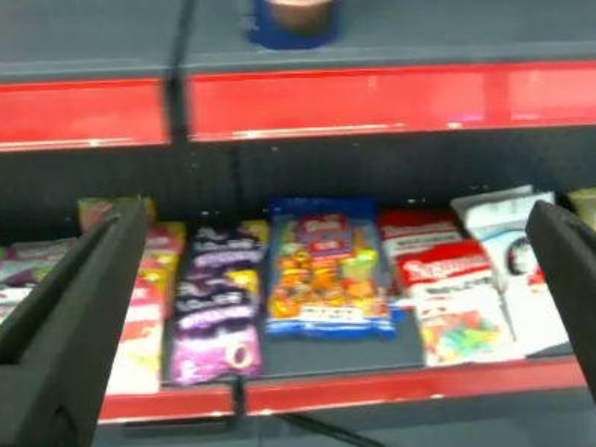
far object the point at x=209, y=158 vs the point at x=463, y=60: The point at x=209, y=158.
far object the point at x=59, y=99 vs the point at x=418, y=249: The point at x=418, y=249.
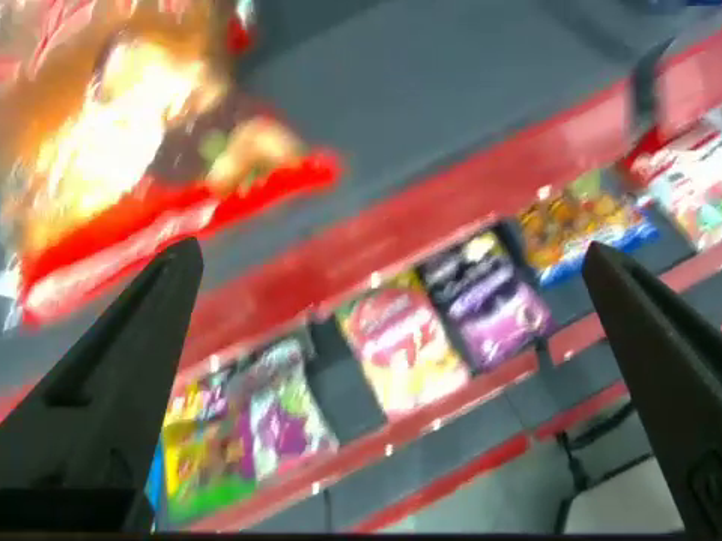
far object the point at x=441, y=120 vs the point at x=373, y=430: The point at x=373, y=430.
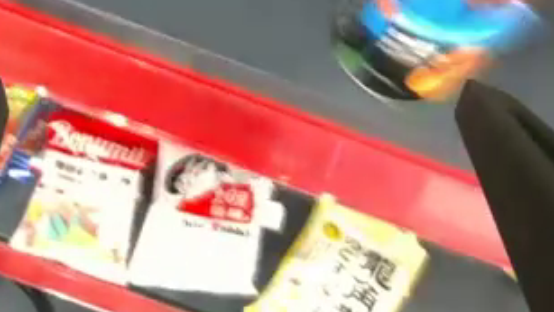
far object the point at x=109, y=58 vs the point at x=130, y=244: The point at x=130, y=244.
